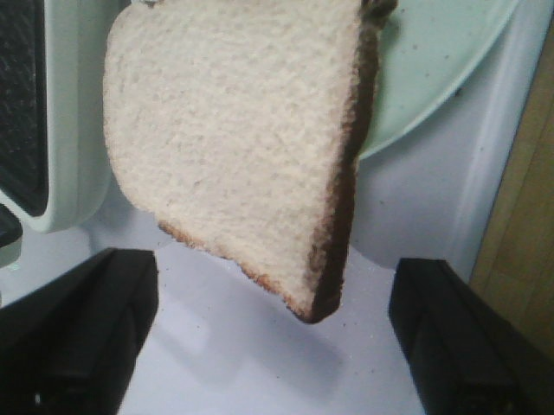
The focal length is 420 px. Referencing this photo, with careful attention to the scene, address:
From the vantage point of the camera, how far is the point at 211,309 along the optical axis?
248mm

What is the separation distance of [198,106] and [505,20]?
0.356ft

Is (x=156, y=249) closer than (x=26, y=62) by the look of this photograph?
No

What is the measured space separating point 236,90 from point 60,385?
0.11 meters

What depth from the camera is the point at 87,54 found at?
0.22 m

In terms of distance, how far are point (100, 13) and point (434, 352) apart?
217mm

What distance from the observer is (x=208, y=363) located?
25.7cm

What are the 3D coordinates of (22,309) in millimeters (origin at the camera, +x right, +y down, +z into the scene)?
(-46, 22, 77)

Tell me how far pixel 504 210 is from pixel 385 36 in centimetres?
7.3

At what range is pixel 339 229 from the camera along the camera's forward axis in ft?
0.45

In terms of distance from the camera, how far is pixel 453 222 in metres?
0.15

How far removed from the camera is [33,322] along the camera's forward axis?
0.242ft

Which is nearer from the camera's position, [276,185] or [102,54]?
[276,185]

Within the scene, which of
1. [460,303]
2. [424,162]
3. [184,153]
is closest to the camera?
[460,303]

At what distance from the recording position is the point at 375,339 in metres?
0.18

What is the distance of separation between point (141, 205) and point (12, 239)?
0.361 feet

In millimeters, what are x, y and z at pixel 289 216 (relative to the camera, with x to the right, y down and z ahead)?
(4, 10, 144)

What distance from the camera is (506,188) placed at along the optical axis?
5.64 inches

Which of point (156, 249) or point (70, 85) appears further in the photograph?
point (156, 249)

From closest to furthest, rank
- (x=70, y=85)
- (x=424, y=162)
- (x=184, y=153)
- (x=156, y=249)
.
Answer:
(x=424, y=162), (x=184, y=153), (x=70, y=85), (x=156, y=249)

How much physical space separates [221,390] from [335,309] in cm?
14.2

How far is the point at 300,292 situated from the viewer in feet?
0.47

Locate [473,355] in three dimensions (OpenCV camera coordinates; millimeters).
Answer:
(35, 30, 76)
